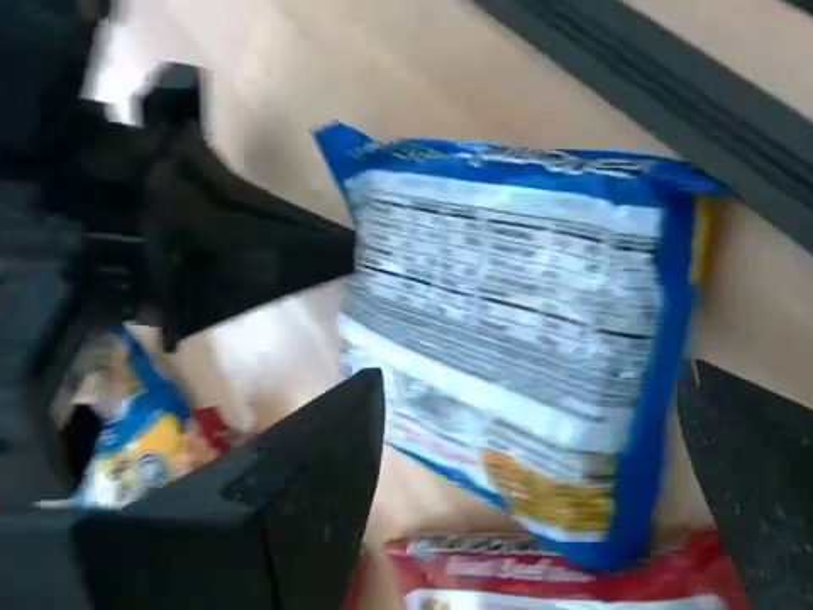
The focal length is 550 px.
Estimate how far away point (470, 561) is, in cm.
17.5
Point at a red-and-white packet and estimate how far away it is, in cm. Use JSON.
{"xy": [464, 573], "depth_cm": 17.3}
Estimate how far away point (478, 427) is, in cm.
15.9
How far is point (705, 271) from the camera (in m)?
0.144
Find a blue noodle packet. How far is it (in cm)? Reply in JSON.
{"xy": [517, 307], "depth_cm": 14.7}
